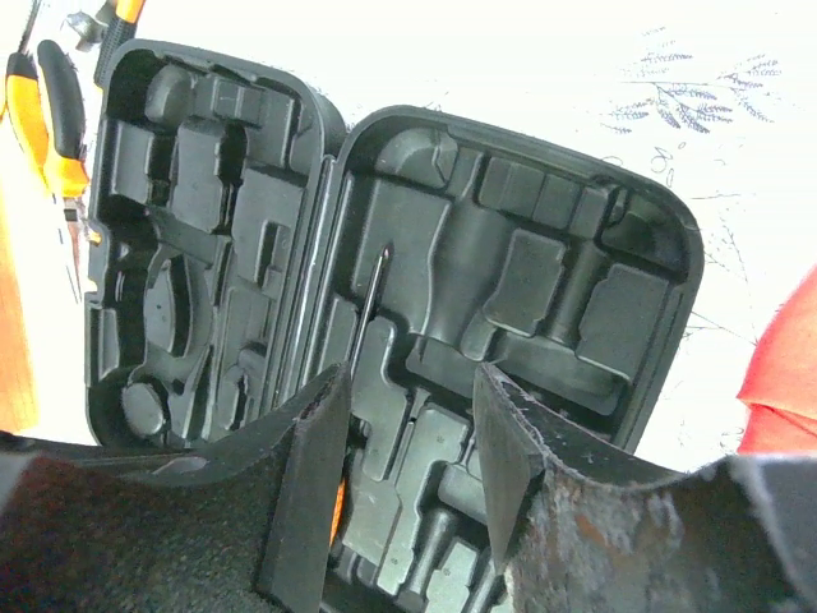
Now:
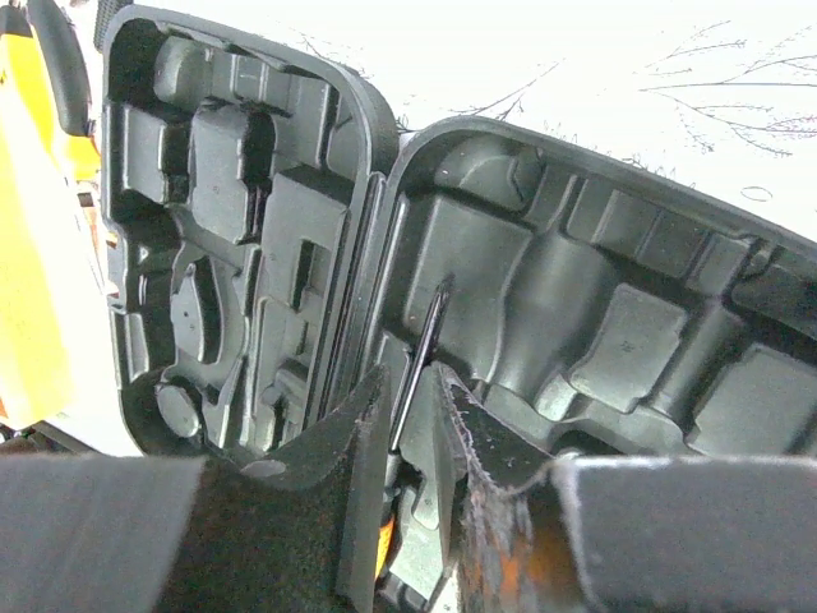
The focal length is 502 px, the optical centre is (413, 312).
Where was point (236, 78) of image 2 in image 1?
[216, 100]
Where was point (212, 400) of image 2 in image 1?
[178, 391]
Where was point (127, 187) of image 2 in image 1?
[114, 192]
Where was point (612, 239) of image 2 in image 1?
[512, 204]
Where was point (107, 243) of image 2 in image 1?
[91, 244]
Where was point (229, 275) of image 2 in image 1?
[200, 270]
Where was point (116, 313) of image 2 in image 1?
[92, 309]
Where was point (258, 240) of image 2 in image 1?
[229, 231]
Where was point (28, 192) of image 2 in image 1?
[11, 217]
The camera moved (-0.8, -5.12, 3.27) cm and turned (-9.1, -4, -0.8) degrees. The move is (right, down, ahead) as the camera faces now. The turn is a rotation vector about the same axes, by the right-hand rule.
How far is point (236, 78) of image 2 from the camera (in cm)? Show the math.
Match in image 1: (216, 100)
Lens distortion: small
With the camera's turn undone = (216, 100) rotated by (9.1, 4, 0.8) degrees = (244, 3)
Parallax in y = 3 − 78 = -75 px
Pixels from centre = 3 − 312 = -309 px
Depth = (focal length × move down − pixels from centre × move ahead) ÷ parallax = (502 × (-5.12) − (-309) × 3.27) ÷ (-75) = (-2570.24 − (-1010.43)) ÷ (-75) = -1559.81 ÷ (-75) = 20.8 cm
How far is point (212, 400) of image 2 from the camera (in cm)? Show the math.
Match in image 1: (178, 391)
Lens distortion: small
With the camera's turn undone = (178, 391) rotated by (9.1, 4, 0.8) degrees = (221, 307)
Parallax in y = 307 − 400 = -93 px
Pixels from centre = 307 − 312 = -5 px
Depth = (focal length × move down − pixels from centre × move ahead) ÷ parallax = (502 × (-5.12) − (-5) × 3.27) ÷ (-93) = (-2570.24 − (-16.35)) ÷ (-93) = -2553.89 ÷ (-93) = 27.5 cm
